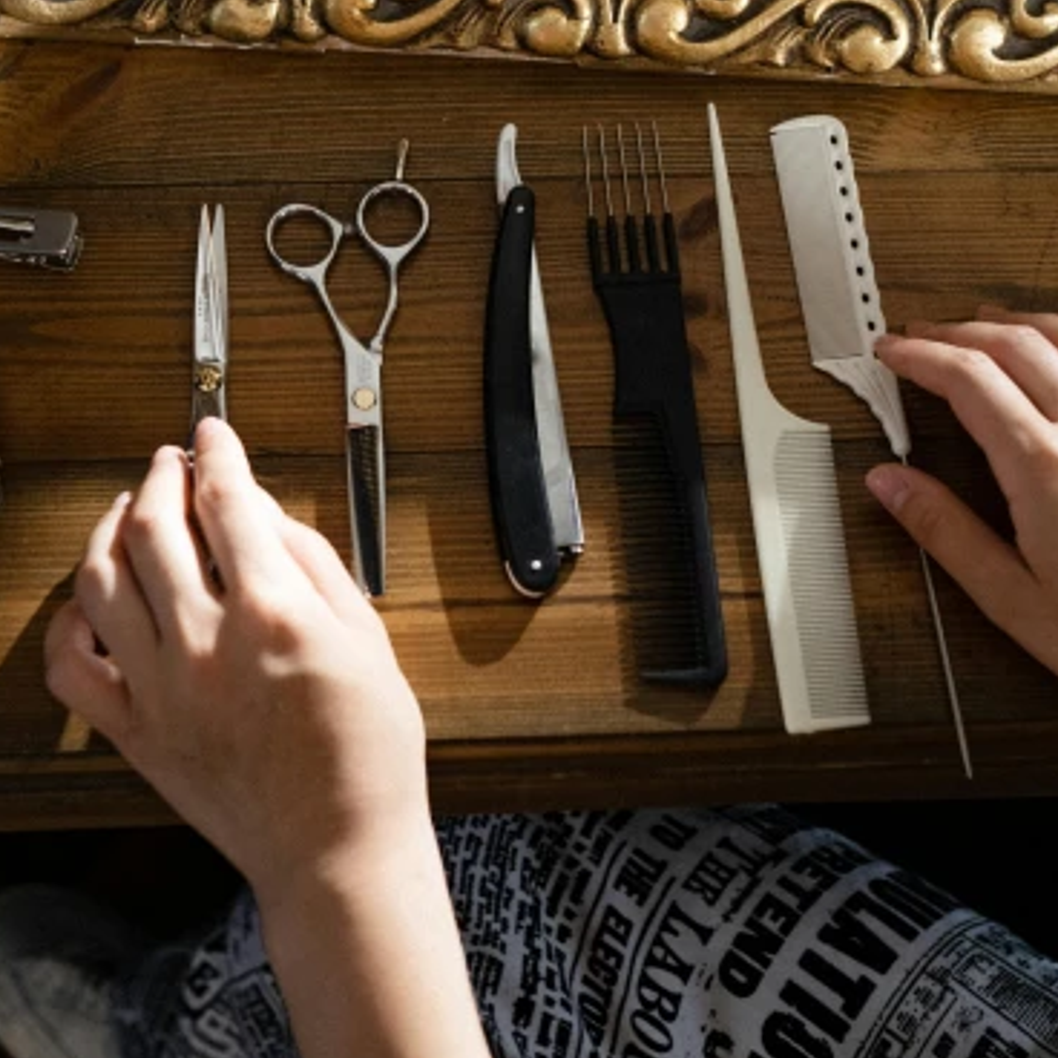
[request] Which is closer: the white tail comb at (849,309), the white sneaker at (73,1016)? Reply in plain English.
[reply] The white tail comb, it seems.
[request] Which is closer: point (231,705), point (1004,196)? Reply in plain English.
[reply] Point (231,705), it seems.
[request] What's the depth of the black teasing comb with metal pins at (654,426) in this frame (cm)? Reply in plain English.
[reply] The depth is 90.0 centimeters.
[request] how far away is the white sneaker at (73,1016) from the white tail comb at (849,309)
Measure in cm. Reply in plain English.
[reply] My estimate is 50.8 centimeters.
